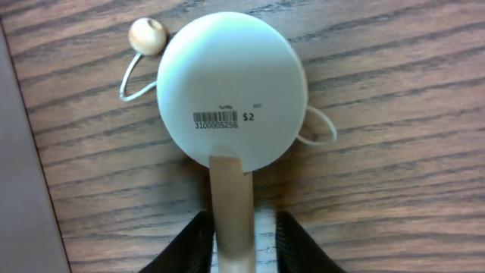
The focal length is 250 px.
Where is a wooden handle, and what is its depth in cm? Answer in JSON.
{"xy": [231, 183], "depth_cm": 8.0}
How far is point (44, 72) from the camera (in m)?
0.092
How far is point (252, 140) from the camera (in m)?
0.076
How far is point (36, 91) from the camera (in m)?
0.093
